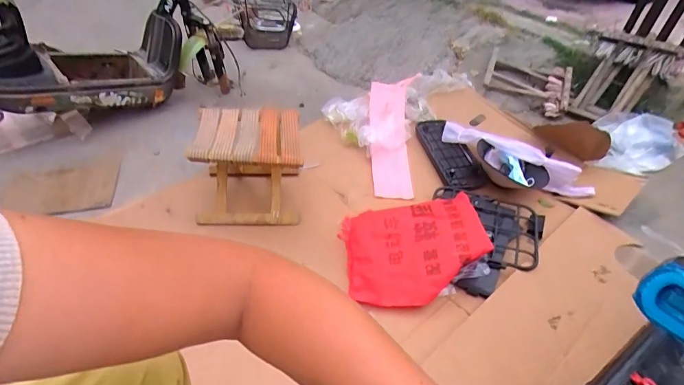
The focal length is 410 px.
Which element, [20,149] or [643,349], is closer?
[643,349]

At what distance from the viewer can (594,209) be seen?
50.97 inches

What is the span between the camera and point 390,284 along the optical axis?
1.000m

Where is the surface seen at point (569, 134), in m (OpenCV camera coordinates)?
(0.794, -0.202, 1.428)

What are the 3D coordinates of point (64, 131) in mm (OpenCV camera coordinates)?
(-969, -212, 1429)

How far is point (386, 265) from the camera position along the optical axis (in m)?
1.023

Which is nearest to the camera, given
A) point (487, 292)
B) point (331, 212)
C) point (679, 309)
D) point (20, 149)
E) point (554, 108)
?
point (679, 309)

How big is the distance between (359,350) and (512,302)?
0.829 m

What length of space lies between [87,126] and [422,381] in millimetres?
1488

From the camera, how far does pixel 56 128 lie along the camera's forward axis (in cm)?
141.0

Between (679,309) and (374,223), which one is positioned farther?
(374,223)

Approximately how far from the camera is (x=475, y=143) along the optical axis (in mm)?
1436

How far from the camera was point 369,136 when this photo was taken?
141.4 centimetres

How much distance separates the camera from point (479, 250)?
102.0 cm

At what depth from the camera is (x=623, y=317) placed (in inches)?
38.68

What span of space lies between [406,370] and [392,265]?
0.740 meters

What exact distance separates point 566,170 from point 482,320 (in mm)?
673

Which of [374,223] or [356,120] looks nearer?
[374,223]

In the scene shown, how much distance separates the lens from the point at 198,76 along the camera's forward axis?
1723mm

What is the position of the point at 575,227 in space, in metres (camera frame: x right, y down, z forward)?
(0.700, 0.104, 1.230)

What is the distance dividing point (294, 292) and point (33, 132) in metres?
1.542

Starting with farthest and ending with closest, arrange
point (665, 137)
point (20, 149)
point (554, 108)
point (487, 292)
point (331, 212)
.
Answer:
point (554, 108)
point (665, 137)
point (20, 149)
point (331, 212)
point (487, 292)

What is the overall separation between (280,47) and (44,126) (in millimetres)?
1403
